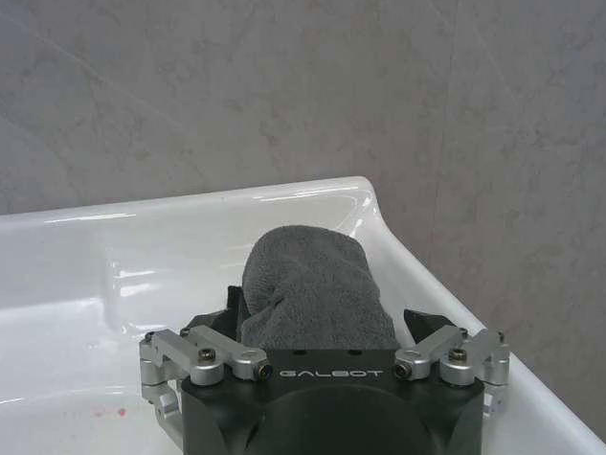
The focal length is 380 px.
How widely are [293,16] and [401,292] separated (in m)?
0.214

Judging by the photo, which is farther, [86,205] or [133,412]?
[86,205]

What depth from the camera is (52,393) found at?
0.226 meters

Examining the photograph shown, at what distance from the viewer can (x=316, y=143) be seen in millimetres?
319

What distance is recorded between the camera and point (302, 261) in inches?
8.59

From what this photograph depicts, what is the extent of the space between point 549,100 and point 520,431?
324 mm

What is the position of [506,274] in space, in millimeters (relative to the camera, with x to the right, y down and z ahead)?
(238, 55, 434)

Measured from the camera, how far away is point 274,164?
12.49 inches

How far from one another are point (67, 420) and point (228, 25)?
278 mm

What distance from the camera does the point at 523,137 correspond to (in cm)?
36.5

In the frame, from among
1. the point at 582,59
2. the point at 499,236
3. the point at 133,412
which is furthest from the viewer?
the point at 499,236

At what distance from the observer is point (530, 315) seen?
1.546ft

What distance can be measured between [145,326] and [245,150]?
0.507 feet

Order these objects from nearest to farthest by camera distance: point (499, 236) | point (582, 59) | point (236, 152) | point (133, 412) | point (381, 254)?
point (133, 412)
point (381, 254)
point (236, 152)
point (582, 59)
point (499, 236)

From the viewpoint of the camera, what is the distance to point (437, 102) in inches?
12.99

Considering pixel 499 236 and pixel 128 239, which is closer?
pixel 128 239

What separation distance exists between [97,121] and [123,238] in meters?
0.088

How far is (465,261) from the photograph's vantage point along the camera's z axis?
1.348ft

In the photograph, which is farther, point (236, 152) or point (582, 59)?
point (582, 59)

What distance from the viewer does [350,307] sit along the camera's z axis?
0.192 meters

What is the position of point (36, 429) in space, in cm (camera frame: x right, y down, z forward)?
(-15.4, 11.7, 21.1)

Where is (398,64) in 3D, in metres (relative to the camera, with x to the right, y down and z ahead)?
(0.079, -0.135, 0.309)

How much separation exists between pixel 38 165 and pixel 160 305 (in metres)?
0.139
